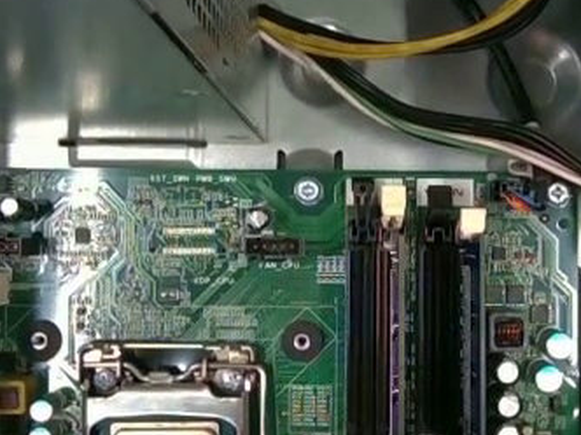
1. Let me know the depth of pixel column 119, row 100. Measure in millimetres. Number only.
150
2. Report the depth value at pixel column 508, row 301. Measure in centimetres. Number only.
19.6
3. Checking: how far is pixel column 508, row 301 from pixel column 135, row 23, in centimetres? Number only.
14.1
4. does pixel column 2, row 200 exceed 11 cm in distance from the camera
Yep
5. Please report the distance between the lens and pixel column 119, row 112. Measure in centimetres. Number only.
16.5
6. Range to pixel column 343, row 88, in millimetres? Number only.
194
